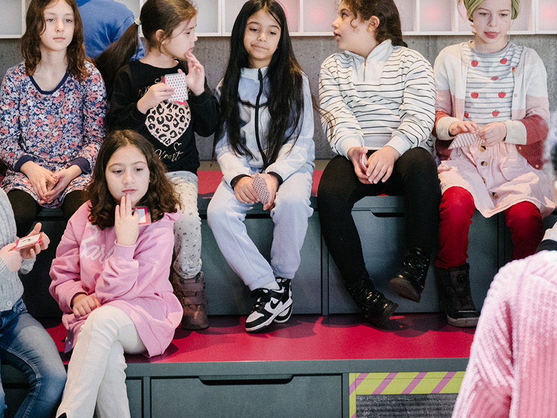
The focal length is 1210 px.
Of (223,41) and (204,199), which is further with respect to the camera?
(223,41)

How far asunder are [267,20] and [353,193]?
0.64 metres

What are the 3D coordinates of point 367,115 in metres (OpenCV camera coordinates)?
(0.30, -0.32, 4.09)

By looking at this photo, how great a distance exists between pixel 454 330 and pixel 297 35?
1.78 m

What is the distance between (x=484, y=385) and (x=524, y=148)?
2.76 m

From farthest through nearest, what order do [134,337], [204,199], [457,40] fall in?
1. [457,40]
2. [204,199]
3. [134,337]

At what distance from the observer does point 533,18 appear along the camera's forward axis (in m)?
5.01

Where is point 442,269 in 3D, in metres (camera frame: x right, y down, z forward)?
(0.52, 0.19, 3.81)

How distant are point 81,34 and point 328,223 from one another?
106cm

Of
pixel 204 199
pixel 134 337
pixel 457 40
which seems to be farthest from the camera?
pixel 457 40

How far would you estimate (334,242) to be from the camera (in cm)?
381

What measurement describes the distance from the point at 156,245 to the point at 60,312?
0.61 m

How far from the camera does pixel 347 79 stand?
4.13 m

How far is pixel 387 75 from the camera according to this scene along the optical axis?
4.10 metres

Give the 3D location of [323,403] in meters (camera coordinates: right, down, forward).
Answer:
(0.13, 0.55, 3.42)

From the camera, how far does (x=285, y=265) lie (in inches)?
150

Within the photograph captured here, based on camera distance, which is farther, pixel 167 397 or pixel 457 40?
pixel 457 40

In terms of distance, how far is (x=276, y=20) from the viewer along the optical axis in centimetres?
398

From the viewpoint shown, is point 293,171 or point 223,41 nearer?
point 293,171

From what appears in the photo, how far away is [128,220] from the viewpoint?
340cm

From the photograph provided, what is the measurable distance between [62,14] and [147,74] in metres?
0.34

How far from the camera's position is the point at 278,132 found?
3967 mm

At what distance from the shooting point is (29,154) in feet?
13.2
